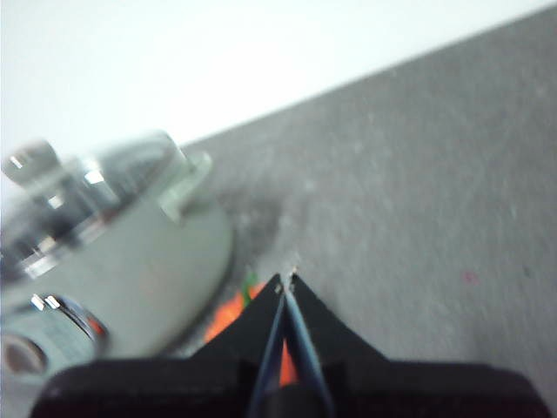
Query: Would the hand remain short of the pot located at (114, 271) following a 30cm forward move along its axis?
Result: No
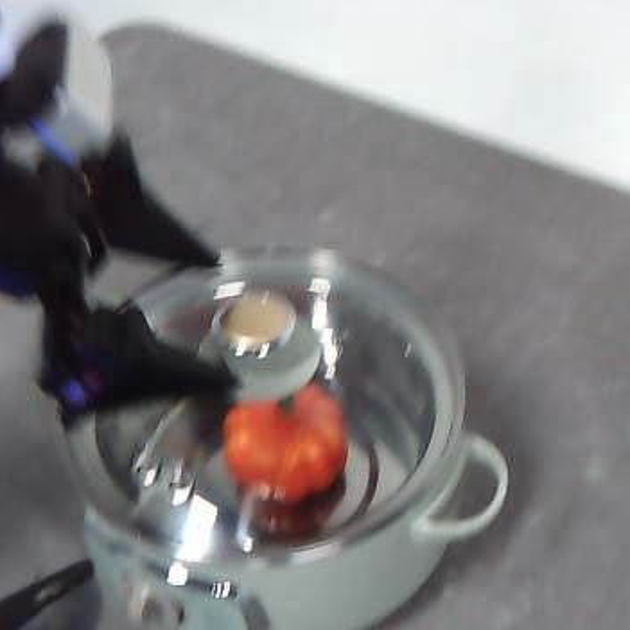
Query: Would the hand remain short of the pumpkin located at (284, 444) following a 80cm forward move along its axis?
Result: No
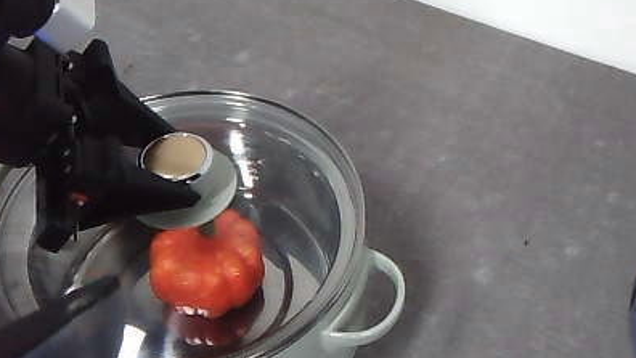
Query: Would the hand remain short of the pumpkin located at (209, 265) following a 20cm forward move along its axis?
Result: Yes
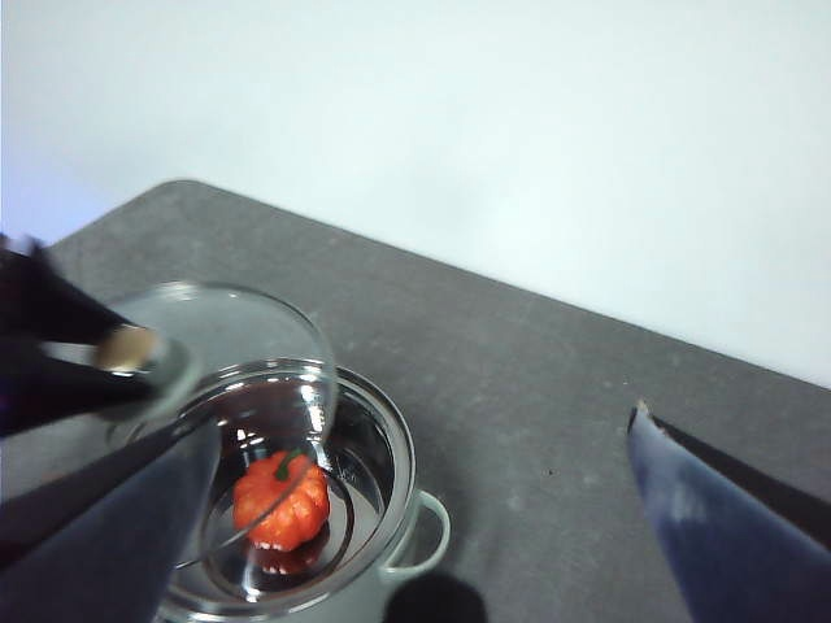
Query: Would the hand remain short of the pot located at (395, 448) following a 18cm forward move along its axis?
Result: Yes
